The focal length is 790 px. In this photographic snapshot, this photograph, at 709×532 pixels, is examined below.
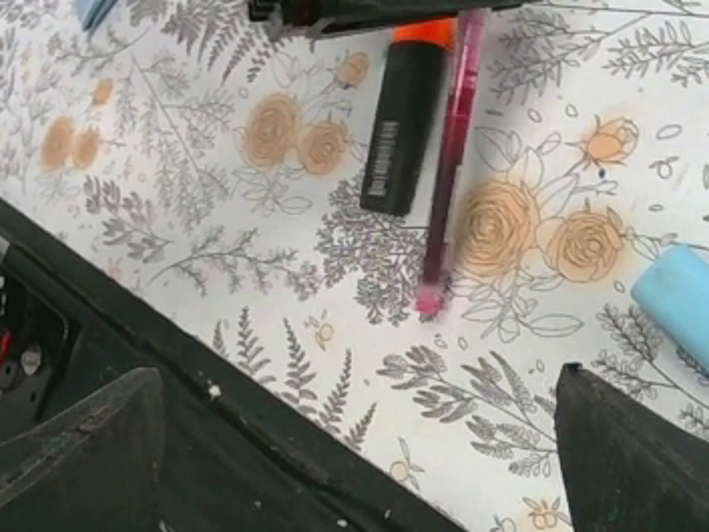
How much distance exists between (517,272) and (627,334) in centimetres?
5.0

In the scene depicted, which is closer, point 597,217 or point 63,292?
point 597,217

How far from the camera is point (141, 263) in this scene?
1.494 feet

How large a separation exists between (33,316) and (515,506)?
0.36 meters

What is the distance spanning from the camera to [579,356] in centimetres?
27.7

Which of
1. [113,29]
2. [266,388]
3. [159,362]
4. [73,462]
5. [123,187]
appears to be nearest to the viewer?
[73,462]

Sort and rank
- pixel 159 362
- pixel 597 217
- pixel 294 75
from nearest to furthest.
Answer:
pixel 597 217 < pixel 294 75 < pixel 159 362

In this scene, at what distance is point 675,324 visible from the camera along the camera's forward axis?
241 millimetres

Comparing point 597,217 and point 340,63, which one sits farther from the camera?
point 340,63

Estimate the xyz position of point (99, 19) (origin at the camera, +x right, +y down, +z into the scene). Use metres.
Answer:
(-0.174, -0.168, 0.543)

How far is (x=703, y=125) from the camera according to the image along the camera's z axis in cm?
26.6

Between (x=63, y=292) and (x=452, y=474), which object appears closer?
(x=452, y=474)

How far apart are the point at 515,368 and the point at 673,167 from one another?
90 millimetres

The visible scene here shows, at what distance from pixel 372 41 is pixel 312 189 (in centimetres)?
7.5

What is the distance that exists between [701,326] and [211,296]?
250mm

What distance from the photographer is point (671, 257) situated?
24.6 cm

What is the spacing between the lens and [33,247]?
0.54 metres

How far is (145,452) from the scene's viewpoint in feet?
0.44

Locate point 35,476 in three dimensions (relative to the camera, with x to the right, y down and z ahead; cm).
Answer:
(-3.8, 2.5, 9.2)

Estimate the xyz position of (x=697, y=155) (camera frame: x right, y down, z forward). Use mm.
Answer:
(116, -37, 265)

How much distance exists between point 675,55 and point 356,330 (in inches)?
6.54

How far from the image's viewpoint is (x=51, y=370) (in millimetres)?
486

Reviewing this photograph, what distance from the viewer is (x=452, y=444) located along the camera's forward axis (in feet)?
0.99
